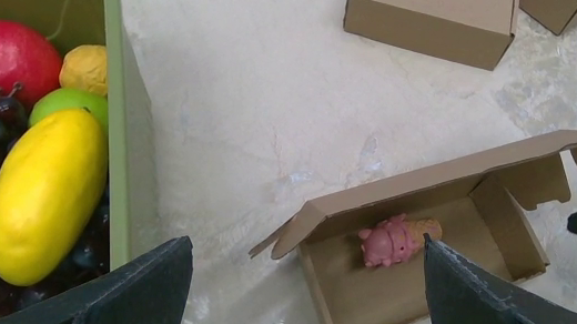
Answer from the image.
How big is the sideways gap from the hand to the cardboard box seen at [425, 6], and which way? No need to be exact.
Around 112 millimeters right.
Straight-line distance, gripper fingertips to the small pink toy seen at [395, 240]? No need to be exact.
The small pink toy seen at [395, 240] is 216 millimeters away.
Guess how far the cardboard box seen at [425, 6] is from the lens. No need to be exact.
457 millimeters from the camera.
